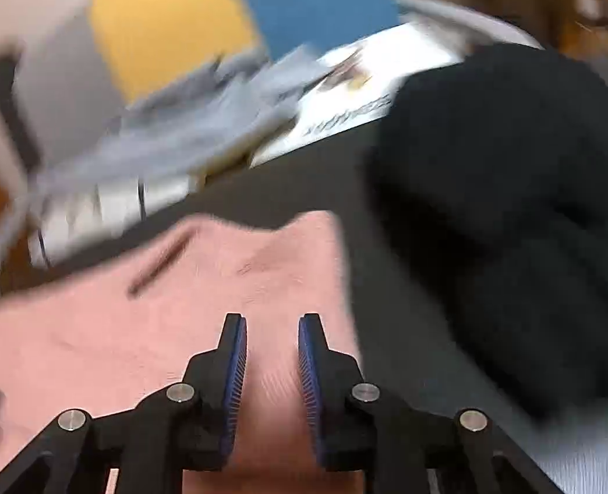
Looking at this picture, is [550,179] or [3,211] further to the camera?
[3,211]

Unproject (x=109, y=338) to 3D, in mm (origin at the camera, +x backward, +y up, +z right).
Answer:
(-223, -68, -137)

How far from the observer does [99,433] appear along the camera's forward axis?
6.4cm

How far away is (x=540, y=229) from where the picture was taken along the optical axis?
14.7 centimetres

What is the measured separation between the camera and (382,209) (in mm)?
260

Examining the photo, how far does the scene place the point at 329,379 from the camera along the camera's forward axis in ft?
0.283

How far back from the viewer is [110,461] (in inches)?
2.41

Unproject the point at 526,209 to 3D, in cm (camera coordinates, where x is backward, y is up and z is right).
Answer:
(-14.5, 1.6, 10.6)

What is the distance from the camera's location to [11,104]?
32.26 inches

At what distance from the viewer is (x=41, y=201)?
2.589 feet

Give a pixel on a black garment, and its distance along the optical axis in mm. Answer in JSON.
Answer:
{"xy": [541, 228], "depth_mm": 147}

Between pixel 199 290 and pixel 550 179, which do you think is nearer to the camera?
pixel 550 179

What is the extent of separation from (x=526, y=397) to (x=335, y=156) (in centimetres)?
26.2

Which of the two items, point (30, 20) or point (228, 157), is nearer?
point (228, 157)

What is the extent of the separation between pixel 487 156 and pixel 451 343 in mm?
97

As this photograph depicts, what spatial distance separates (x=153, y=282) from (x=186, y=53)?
2.390 feet

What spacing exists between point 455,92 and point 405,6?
77.3cm

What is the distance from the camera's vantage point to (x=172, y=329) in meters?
0.211
